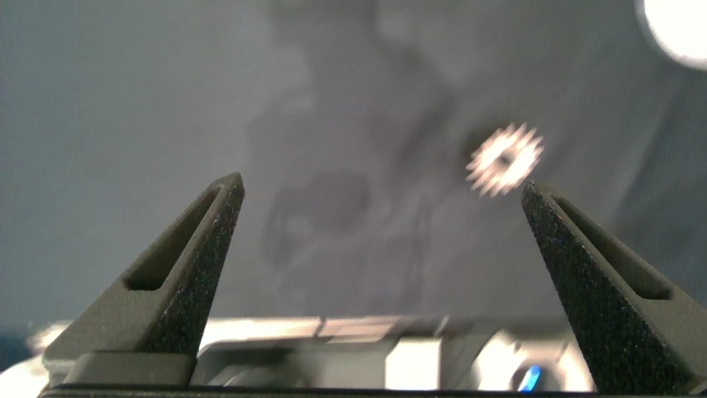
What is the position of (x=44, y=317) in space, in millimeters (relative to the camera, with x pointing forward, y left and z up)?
(309, 268, -104)

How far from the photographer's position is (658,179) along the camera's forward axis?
0.280 m

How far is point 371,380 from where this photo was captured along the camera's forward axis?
1.334 ft

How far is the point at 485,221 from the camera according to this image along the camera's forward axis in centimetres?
28.9

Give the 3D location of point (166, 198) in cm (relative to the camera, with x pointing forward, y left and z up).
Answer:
(26.2, 13.7, 0.0)

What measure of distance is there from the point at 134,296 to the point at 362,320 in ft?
0.927

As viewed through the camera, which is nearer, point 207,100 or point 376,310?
point 207,100

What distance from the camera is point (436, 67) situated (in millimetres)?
230

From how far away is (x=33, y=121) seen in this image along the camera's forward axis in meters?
0.229

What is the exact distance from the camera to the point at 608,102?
0.811 feet

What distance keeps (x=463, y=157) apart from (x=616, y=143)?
0.116 metres

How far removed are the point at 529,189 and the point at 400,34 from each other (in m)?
0.142

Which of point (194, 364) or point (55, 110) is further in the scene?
point (55, 110)

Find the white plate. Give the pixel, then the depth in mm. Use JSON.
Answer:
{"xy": [675, 22], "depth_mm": 219}

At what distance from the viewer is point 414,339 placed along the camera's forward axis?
41.0 centimetres

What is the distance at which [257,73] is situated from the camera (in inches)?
8.83

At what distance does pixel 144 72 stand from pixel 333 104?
11.8cm

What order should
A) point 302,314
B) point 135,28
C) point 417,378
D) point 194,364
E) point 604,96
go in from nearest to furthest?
point 194,364 → point 135,28 → point 604,96 → point 302,314 → point 417,378
